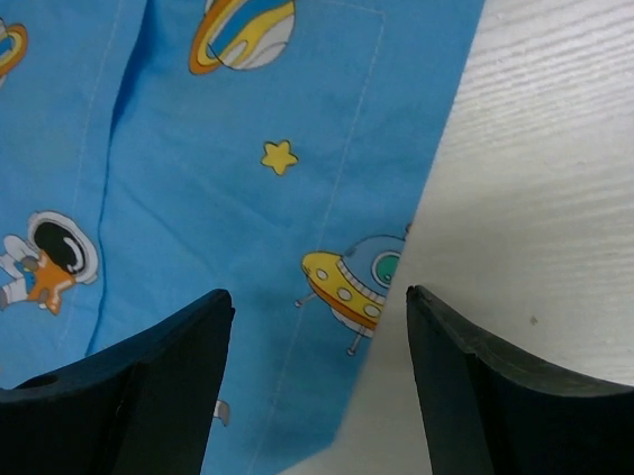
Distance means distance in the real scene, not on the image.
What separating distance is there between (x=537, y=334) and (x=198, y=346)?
0.108 m

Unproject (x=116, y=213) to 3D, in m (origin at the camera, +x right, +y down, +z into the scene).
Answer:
(-0.090, -0.011, 0.201)

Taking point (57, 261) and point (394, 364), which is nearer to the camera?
point (394, 364)

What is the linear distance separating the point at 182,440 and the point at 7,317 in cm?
19.4

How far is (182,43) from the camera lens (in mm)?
176

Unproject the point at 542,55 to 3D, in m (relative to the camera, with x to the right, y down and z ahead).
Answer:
(0.069, -0.056, 0.132)

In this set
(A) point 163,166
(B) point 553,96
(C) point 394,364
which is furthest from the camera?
(A) point 163,166

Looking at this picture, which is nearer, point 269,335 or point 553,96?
point 553,96

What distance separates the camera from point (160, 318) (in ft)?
0.661

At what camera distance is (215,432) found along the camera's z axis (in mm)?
201

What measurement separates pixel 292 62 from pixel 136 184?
0.087 m

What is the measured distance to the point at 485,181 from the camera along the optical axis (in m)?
0.144

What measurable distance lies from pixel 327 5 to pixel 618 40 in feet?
0.301

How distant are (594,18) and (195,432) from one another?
0.524ft

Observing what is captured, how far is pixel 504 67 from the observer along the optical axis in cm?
13.7

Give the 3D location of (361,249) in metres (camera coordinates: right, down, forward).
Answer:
(0.016, 0.005, 0.162)

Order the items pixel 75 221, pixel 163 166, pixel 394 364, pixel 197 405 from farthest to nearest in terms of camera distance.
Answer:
1. pixel 75 221
2. pixel 163 166
3. pixel 394 364
4. pixel 197 405

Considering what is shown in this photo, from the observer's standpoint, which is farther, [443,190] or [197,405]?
[443,190]

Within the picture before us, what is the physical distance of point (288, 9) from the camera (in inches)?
6.26

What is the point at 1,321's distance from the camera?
244mm

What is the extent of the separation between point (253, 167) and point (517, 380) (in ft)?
0.419

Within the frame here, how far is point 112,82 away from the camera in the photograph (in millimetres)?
191

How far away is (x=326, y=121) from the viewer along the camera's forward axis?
16.0 centimetres
